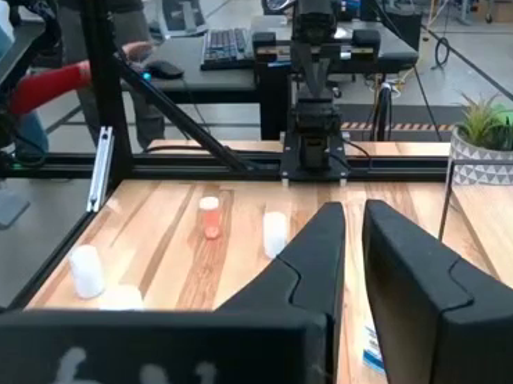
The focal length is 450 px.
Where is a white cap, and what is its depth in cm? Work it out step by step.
Position in the image: (86, 266)
Endpoints: (81, 245), (91, 297)
Size in pixels = √((91 - 81)² + (297 - 245)²) = 53 px
Physical size ≈ 6.7 cm
Depth = focal length × physical size / size in pixels = 450 × 6.7 / 53 = 56.9 cm
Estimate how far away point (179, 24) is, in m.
3.010
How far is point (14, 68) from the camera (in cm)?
76.0
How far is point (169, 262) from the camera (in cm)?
63.1
